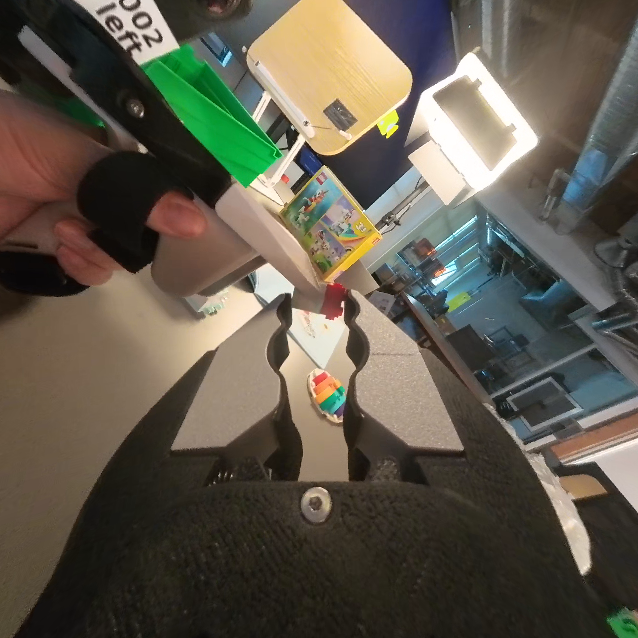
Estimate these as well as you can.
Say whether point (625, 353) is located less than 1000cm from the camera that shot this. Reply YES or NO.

YES

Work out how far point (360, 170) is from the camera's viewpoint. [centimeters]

198.8cm.

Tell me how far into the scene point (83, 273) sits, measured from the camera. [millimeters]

Maybe 131mm.

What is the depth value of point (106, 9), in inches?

Somewhere near 4.6in.

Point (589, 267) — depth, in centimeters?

Roughly 384.6cm.

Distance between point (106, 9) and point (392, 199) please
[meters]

Approximately 5.509m.

